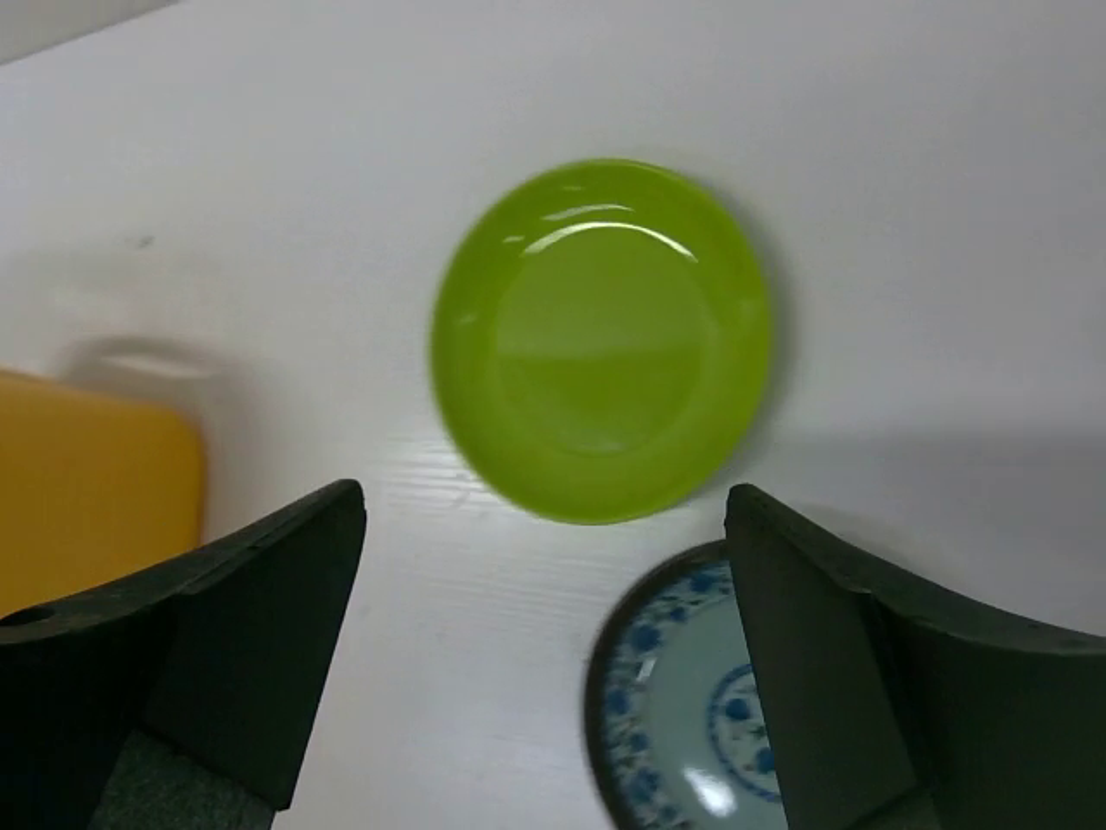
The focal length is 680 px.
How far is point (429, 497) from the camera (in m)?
0.327
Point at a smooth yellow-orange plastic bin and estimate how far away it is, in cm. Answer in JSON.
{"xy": [101, 474], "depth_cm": 31.9}
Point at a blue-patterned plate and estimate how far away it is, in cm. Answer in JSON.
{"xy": [674, 721], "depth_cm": 27.2}
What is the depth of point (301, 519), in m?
0.117
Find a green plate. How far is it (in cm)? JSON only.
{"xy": [600, 336], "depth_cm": 29.0}
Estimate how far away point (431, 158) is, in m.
0.333
